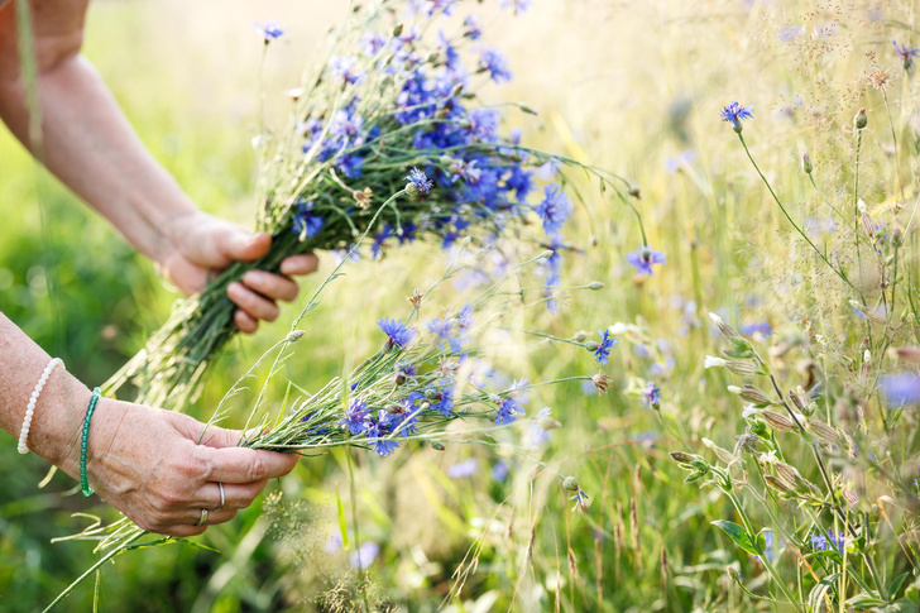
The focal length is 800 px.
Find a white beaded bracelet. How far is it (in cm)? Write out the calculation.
Position in the image: (34, 401)
Edges: (18, 450), (53, 358)
Size in pixels = sqrt((53 - 18)**2 + (450 - 358)**2) = 98 px
Real size ~ 5.9 cm
Distance = focal length * real size / size in pixels = 800 * 5.9 / 98 = 48.2 cm
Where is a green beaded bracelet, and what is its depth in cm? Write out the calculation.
Position in the image: (85, 441)
Edges: (84, 494), (94, 389)
Size in pixels = sqrt((94 - 84)**2 + (494 - 389)**2) = 105 px
Real size ~ 6.3 cm
Distance = focal length * real size / size in pixels = 800 * 6.3 / 105 = 48.0 cm
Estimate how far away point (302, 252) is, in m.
0.650
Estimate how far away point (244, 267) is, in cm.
65.8
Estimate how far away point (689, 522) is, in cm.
70.6
